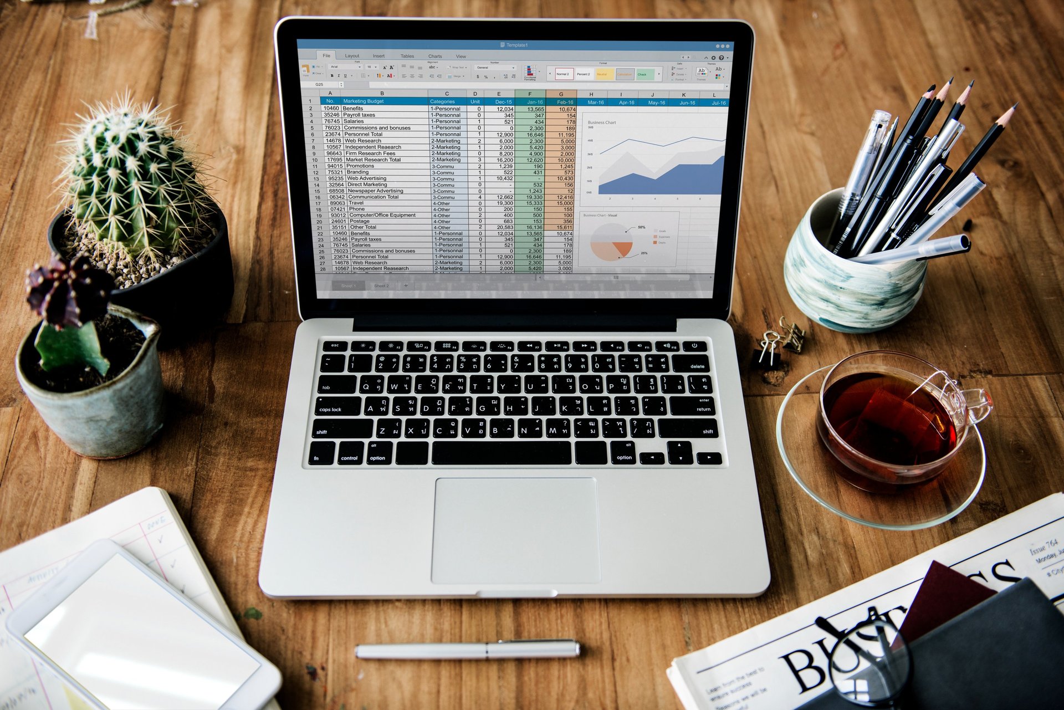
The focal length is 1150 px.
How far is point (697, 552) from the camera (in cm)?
73.3
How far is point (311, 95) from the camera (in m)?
0.768
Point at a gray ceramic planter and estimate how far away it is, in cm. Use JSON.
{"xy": [107, 402], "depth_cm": 73.2}
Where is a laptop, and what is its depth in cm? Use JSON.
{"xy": [513, 311], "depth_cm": 82.7}
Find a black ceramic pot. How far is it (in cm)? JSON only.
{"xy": [175, 286], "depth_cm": 79.7}
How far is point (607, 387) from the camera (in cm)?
79.4
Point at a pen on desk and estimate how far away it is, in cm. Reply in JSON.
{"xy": [471, 649], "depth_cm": 70.9}
